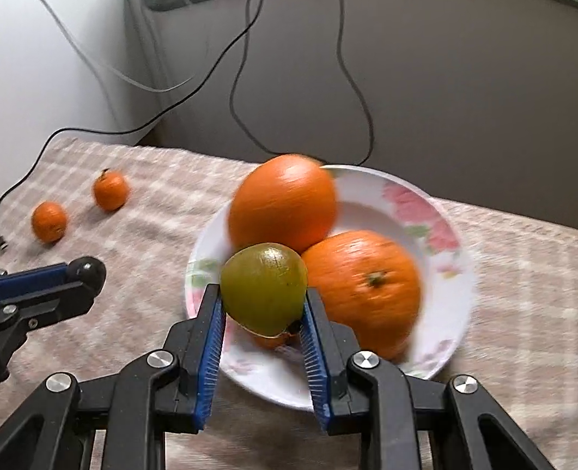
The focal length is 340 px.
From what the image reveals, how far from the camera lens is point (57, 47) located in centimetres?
36.6

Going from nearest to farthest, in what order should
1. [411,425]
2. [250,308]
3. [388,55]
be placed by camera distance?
1. [411,425]
2. [250,308]
3. [388,55]

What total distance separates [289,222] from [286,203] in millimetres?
10

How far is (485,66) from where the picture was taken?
0.382m

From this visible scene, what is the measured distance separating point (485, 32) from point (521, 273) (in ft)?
1.125

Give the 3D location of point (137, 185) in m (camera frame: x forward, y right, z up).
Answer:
(0.316, -0.154, 0.049)

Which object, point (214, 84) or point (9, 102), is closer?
point (9, 102)

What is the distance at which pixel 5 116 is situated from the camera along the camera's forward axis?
12.61 inches

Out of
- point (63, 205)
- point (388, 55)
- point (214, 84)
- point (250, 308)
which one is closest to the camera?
point (250, 308)

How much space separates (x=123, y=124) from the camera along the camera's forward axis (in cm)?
56.5

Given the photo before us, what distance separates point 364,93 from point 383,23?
122mm

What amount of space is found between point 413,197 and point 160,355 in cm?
20.6

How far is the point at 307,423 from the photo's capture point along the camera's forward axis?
0.554ft

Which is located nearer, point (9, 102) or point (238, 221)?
point (238, 221)

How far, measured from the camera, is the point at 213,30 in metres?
0.476

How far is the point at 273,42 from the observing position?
46.7 centimetres

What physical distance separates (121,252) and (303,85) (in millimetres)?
399

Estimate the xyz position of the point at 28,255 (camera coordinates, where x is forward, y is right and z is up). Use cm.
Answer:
(26.2, -25.9, -2.6)

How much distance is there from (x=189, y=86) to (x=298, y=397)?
0.595 m

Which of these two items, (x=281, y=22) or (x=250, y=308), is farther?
(x=281, y=22)

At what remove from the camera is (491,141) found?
0.463 meters

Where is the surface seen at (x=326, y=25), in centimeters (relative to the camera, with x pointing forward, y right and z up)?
(42.2, 6.1, 30.3)

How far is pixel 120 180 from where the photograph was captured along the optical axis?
0.291m
